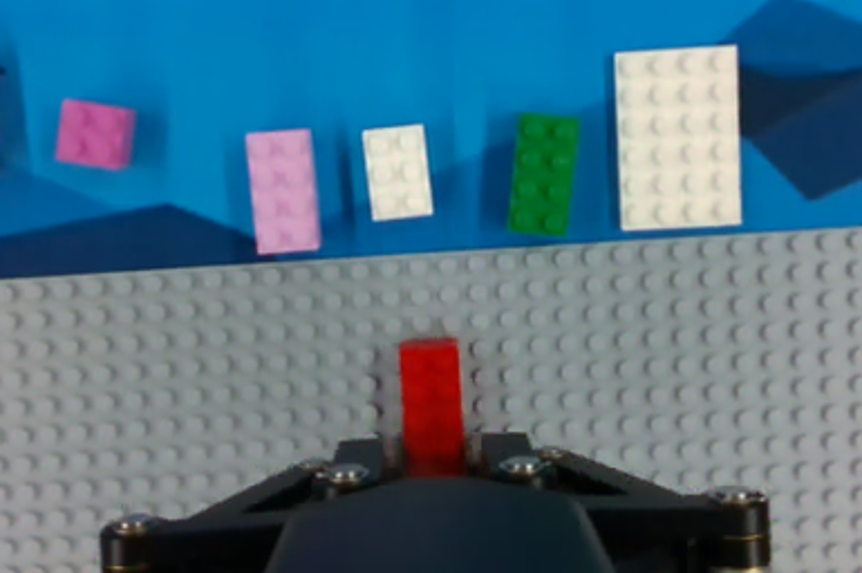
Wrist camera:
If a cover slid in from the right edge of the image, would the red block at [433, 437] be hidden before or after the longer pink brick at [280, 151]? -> Before
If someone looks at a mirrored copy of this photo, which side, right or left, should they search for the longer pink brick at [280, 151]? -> Right
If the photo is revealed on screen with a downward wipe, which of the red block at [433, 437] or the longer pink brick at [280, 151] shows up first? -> The longer pink brick
